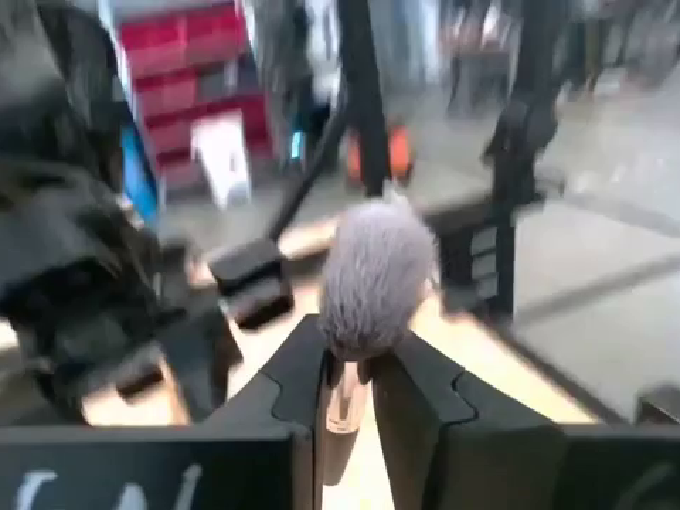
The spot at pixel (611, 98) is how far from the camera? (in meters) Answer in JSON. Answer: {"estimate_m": 4.72}
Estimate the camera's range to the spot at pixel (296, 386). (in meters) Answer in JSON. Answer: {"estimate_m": 0.07}
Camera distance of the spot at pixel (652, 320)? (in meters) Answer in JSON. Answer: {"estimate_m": 1.74}
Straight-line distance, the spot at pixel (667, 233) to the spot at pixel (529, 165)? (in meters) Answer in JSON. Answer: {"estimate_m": 2.03}
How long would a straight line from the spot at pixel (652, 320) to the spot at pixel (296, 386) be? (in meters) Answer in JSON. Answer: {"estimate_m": 2.04}
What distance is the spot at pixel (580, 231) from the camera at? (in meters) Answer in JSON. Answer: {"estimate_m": 2.45}
